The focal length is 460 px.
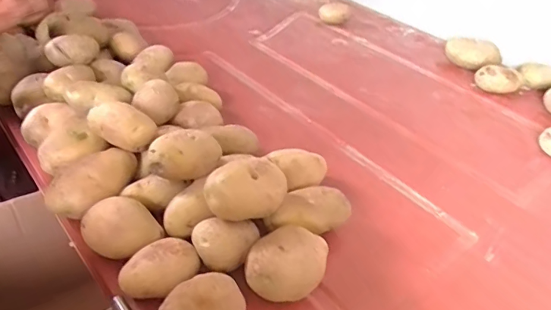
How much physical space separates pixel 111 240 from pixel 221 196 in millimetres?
111

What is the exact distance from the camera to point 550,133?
2.033ft

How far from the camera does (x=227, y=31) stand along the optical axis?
0.999 m

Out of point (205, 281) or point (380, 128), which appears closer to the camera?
point (205, 281)

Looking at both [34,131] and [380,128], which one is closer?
[34,131]

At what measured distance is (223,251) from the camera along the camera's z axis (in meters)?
0.408

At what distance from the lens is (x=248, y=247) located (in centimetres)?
41.7

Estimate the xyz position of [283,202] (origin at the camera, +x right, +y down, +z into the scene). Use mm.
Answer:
(7, 47, 454)

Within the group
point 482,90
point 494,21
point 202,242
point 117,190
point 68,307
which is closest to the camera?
point 202,242

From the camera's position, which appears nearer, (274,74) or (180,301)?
(180,301)

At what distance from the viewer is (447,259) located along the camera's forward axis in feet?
1.568

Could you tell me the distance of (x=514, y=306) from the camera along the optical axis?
0.440 meters

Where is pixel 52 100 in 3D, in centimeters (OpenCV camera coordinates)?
(-28.0, -6.8, 57.2)

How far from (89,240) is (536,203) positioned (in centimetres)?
50.2

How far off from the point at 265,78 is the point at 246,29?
26.5cm

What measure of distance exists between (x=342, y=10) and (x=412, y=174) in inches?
17.82

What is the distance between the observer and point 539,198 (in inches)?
22.23

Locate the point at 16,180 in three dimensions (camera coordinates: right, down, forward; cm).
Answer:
(-61.9, 6.1, 108.7)

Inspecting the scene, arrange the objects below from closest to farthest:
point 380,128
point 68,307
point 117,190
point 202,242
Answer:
point 202,242, point 117,190, point 380,128, point 68,307

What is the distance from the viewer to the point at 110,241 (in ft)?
1.363

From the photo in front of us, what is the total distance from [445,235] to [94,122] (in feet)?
1.295

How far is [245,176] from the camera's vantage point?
403mm

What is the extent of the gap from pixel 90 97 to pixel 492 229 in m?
0.482
